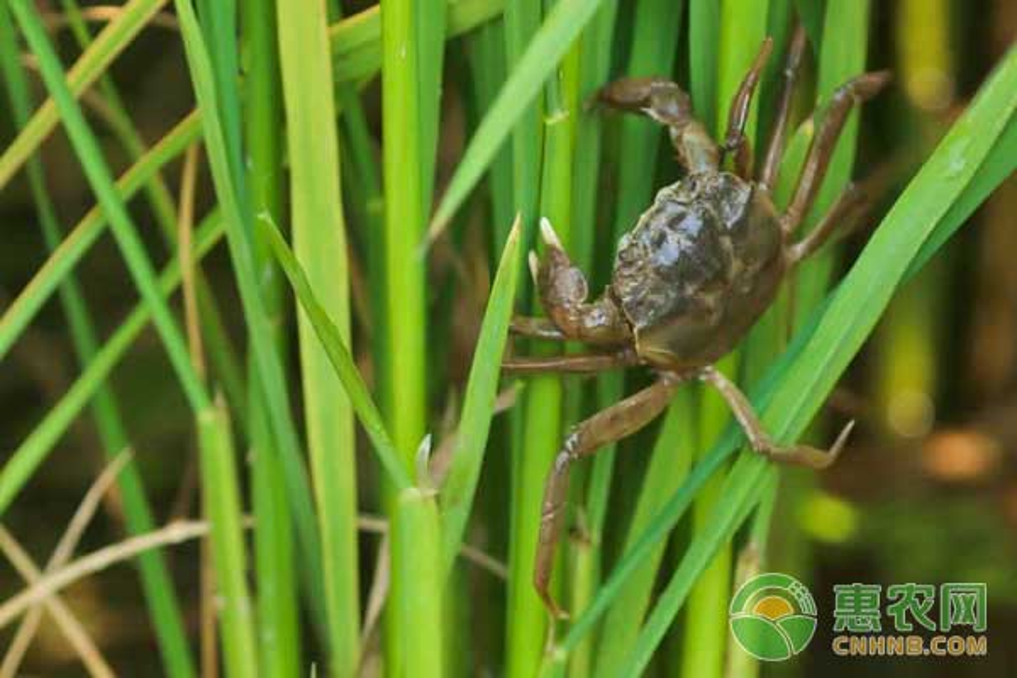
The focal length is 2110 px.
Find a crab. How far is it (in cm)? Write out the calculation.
Pixel: (687, 272)
Edge pixels: (534, 582), (804, 38)
Span in the image = sqrt((804 - 534)^2 + (582 - 38)^2) = 607 px
Real span ≈ 13.0 cm
Depth = focal length * real span / span in the image = 2110 * 13.0 / 607 = 45.2 cm
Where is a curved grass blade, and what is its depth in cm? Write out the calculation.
Pixel: (480, 404)
Edge pixels: (443, 570), (517, 217)
Span in the image = sqrt((517 - 443)^2 + (570 - 217)^2) = 361 px
Real span ≈ 7.1 cm
Depth = focal length * real span / span in the image = 2110 * 7.1 / 361 = 41.5 cm
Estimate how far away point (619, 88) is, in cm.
43.0
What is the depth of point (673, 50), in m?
0.443
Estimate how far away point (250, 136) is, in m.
0.438
